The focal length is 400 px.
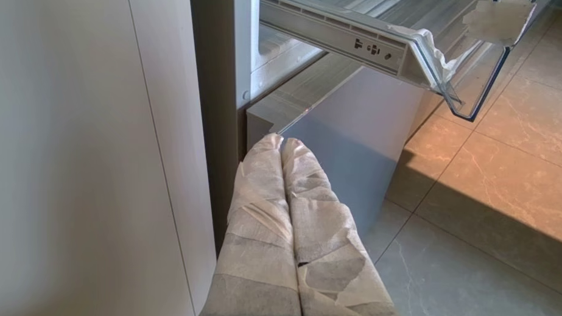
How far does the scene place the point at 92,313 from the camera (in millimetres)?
455

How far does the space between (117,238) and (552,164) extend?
1652mm

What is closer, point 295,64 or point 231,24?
point 231,24

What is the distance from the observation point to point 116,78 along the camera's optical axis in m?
0.33

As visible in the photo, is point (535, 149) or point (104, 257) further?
point (535, 149)

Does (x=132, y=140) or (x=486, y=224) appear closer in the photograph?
(x=132, y=140)

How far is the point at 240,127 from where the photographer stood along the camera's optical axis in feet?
1.62

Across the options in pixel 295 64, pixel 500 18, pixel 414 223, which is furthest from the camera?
pixel 414 223

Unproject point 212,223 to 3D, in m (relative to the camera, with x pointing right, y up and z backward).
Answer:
(-0.107, -0.099, -0.596)

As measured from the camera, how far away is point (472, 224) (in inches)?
53.35

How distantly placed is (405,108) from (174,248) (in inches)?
22.99

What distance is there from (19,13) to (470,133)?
1.70 metres

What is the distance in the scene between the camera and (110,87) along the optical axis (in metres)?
0.33

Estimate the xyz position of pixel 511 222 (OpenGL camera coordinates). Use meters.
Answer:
(0.743, -0.211, -1.372)

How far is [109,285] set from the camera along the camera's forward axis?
1.500 ft

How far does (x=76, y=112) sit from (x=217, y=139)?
0.22m

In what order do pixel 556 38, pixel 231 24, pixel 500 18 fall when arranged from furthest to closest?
pixel 556 38
pixel 231 24
pixel 500 18

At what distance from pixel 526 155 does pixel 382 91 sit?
1.18 meters

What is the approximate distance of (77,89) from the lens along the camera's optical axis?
0.30 metres

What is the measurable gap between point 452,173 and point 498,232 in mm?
261

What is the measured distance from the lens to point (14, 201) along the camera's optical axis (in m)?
0.30

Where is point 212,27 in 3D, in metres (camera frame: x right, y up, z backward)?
(-0.073, 0.135, -0.412)

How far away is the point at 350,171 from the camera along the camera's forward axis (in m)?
0.76
